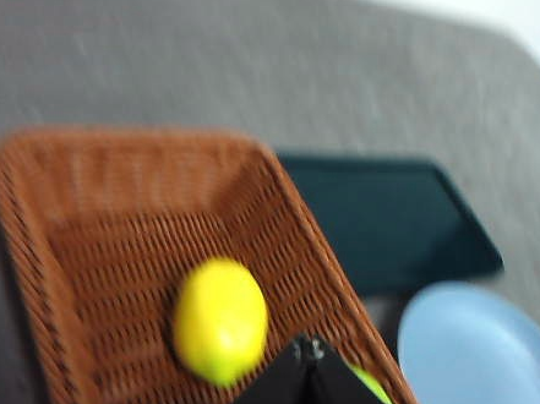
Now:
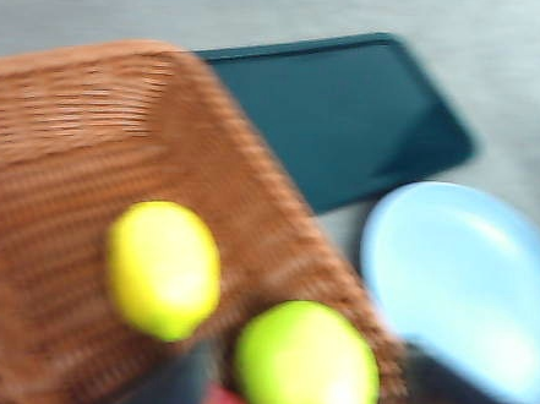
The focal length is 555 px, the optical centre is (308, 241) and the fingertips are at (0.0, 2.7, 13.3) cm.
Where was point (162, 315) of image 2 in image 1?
[219, 356]
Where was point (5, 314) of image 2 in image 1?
[77, 339]
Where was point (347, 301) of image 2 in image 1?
[384, 373]
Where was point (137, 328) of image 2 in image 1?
[192, 368]
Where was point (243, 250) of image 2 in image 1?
[289, 316]
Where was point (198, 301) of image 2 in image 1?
[249, 351]
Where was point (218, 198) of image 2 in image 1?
[273, 269]
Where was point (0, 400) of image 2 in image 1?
out of view
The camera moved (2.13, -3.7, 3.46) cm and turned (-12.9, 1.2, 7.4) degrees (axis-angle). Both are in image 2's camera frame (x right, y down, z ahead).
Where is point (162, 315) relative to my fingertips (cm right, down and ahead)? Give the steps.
In image 1: (219, 356)
Lens distortion: small
Without the rotation = (219, 356) rotated by (12.9, -1.2, -7.4) degrees = (216, 241)
Parallax in y = 241 - 315 = -74 px
Pixels from centre = 241 - 241 = 0 px
Depth = (focal length * move down - pixels from centre * move ahead) / parallax = (555 * (-3.7) - 0 * 3.46) / (-74) = (-2053.5 - 0) / (-74) = -2053.5 / (-74) = 27.8 cm
Right of the camera = (x - centre x) * depth / focal length = (162 - 308) * 27.8 / 555 = -7.3 cm
Down from the camera = (y - centre y) * depth / focal length = (315 - 241) * 27.8 / 555 = 3.7 cm
Offset = (right, down, depth) - fingertips = (-7.3, 3.7, 27.8) - (0.0, 2.7, 13.3) = (-7.3, 1.0, 14.5) cm
Between the fingers? no
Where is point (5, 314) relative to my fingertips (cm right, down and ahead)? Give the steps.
In image 1: (77, 339)
Lens distortion: small
Without the rotation = (77, 339) rotated by (12.9, -1.2, -7.4) degrees = (74, 243)
Parallax in y = 243 - 314 = -71 px
Pixels from centre = 243 - 241 = 2 px
Depth = (focal length * move down - pixels from centre * move ahead) / parallax = (555 * (-3.7) - 2 * 3.46) / (-71) = (-2053.5 - 6.92) / (-71) = -2060.42 / (-71) = 29.0 cm
Right of the camera ~ -15.7 cm
Down from the camera ~ 3.7 cm
Offset = (right, down, depth) - fingertips = (-15.7, 3.7, 29.0) - (0.0, 2.7, 13.3) = (-15.7, 1.0, 15.7) cm
Between the fingers? no
